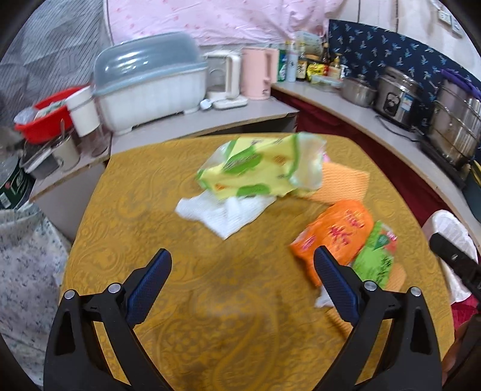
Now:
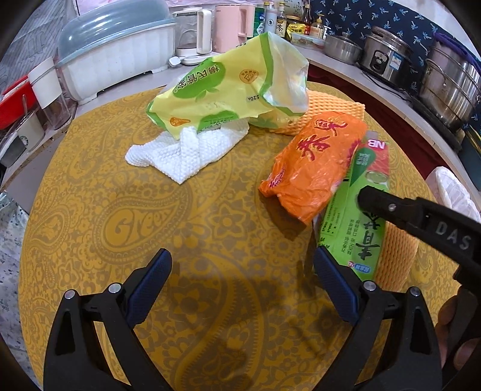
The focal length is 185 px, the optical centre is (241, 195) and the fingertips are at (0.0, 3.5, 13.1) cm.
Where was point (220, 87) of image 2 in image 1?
[258, 166]
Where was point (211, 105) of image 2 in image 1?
[249, 178]
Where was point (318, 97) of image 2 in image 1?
[331, 169]
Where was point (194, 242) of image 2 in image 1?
[235, 282]
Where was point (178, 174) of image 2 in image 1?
[224, 232]
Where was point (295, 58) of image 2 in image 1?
[316, 143]
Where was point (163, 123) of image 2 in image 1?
[210, 187]
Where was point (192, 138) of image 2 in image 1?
[235, 206]
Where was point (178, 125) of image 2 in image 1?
[221, 189]
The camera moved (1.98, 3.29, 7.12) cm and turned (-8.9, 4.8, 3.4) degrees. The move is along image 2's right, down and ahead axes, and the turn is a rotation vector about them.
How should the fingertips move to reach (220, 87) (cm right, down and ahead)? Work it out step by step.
Match in image 1: (258, 166)
Lens distortion: too large to triangulate
Estimated depth: about 16.2 cm
Right of the camera: about -2.0 cm
Down from the camera: about -10.8 cm
Offset = (right, down, depth) - fingertips = (-2.0, -10.8, 16.2) - (0.0, 3.5, 13.1) = (-2.0, -14.3, 3.1) cm
Would the fingertips close on that exact spot? no
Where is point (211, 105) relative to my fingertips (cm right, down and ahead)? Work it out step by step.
Match in image 1: (249, 178)
Lens distortion: too large to triangulate
Estimated depth: about 17.8 cm
Right of the camera: about -3.2 cm
Down from the camera: about -9.5 cm
Offset = (right, down, depth) - fingertips = (-3.2, -9.5, 17.8) - (0.0, 3.5, 13.1) = (-3.2, -13.0, 4.7) cm
Would the fingertips close on that exact spot? no
